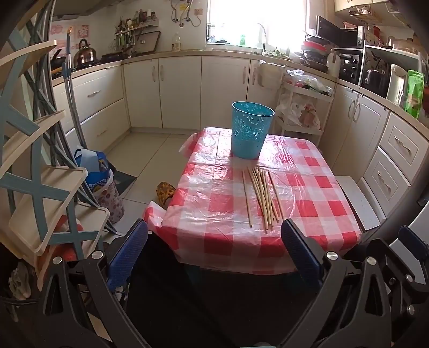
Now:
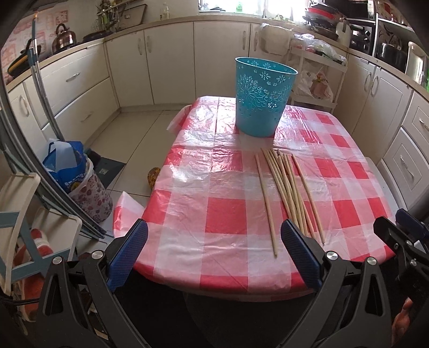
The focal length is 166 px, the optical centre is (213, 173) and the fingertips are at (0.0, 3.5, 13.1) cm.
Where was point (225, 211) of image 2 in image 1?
[220, 201]
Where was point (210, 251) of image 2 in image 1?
[211, 221]
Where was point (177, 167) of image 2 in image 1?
[191, 175]
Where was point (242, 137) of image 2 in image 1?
[234, 158]
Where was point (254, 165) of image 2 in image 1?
[240, 177]
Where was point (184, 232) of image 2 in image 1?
[196, 210]
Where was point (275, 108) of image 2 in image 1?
[257, 139]
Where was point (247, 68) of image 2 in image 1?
[239, 112]
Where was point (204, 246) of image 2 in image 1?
[208, 218]
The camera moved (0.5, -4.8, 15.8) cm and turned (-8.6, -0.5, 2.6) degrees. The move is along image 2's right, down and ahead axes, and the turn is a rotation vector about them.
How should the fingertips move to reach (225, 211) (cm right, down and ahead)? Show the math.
Match in image 1: (220, 201)
Lens distortion: small
With the camera's turn undone = (220, 201) rotated by (8.6, 0.5, -2.6) degrees = (222, 175)
Parallax in y = 175 - 211 = -36 px
Pixels from centre = 175 - 173 = 2 px
Depth = (focal length · move down - pixels from centre · move ahead) / parallax = (166 · (-4.8) - 2 · 15.8) / (-36) = (-796.8 - 31.6) / (-36) = -828.4 / (-36) = 23.0 cm
Right of the camera = (x - centre x) · depth / focal length = (225 - 213) · 23.0 / 166 = 1.7 cm
Down from the camera = (y - centre y) · depth / focal length = (211 - 173) · 23.0 / 166 = 5.3 cm
Offset = (right, down, depth) - fingertips = (1.7, 5.3, 23.0) - (0.0, 3.5, 13.1) = (1.7, 1.8, 9.9) cm
Between the fingers? no
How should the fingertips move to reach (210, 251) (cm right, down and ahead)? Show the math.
Match in image 1: (211, 221)
Lens distortion: too large to triangulate
Estimated depth ≈ 18.6 cm
Right of the camera ≈ -0.4 cm
Down from the camera ≈ 9.5 cm
Offset = (right, down, depth) - fingertips = (-0.4, 9.5, 18.6) - (0.0, 3.5, 13.1) = (-0.4, 6.0, 5.5) cm
Between the fingers? no
